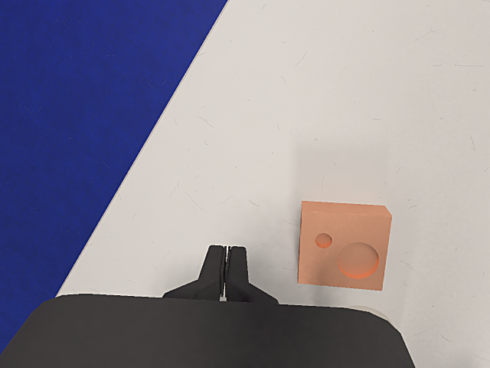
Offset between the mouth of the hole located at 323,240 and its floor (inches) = 0.3
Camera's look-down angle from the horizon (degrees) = 72
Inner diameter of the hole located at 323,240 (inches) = 0.5
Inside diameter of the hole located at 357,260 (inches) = 1.3
